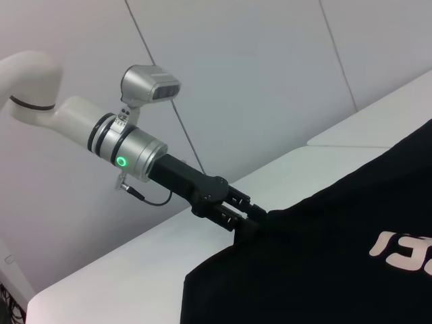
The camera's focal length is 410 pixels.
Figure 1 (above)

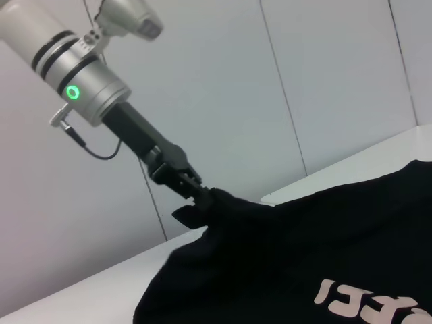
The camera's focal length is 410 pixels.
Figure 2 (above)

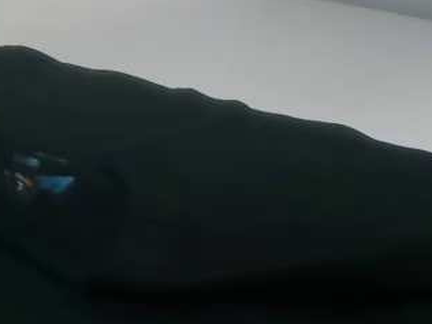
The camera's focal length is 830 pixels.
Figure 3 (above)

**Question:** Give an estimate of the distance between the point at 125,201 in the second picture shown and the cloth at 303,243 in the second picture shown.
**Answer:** Around 17.4 inches

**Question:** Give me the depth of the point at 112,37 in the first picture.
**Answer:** Around 31.2 inches

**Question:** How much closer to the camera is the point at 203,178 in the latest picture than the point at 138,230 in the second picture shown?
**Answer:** 16.2 inches

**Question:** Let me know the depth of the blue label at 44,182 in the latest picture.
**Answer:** Around 16.9 inches

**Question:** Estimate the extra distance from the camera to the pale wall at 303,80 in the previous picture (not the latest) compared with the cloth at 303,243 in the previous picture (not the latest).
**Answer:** Around 19.0 inches

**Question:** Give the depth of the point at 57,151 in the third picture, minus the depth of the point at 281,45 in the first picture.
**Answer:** -16.9 inches

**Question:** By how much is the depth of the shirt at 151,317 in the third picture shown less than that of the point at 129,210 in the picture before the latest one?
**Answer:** 21.2 inches

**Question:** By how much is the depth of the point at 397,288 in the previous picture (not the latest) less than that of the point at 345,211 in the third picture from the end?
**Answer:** 2.8 inches

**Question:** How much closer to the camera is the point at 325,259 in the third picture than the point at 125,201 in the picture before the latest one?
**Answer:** 18.8 inches

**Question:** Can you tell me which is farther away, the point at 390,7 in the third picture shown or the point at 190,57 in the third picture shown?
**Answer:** The point at 390,7 in the third picture shown

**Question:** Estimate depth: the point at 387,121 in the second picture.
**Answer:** Around 45.0 inches

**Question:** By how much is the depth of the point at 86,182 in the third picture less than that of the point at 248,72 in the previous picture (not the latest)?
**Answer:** 21.1 inches

